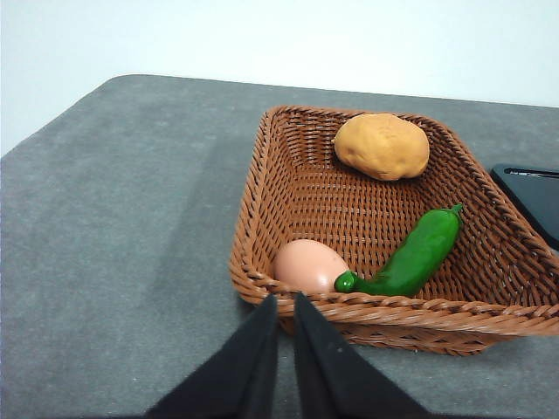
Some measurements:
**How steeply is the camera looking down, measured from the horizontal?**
33°

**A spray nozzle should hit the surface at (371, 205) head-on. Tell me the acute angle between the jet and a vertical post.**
1°

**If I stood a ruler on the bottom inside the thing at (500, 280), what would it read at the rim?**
0.05 meters

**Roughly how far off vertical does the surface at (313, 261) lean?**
79°

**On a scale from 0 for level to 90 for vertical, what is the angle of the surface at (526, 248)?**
58°

